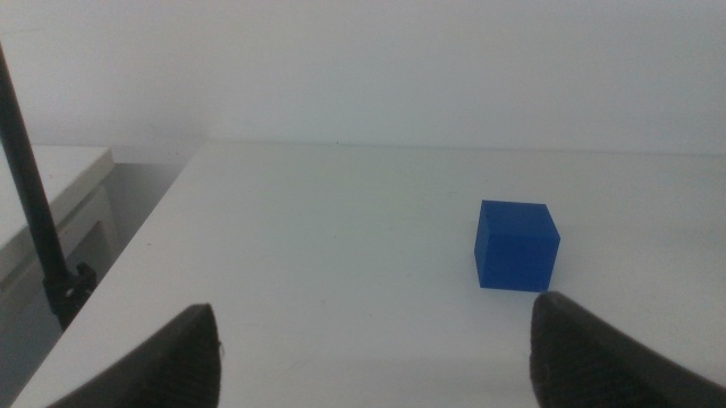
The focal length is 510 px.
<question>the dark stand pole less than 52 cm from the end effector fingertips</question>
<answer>Yes.</answer>
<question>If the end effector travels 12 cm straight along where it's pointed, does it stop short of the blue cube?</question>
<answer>Yes.</answer>
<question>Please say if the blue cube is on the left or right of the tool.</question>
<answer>Right.</answer>
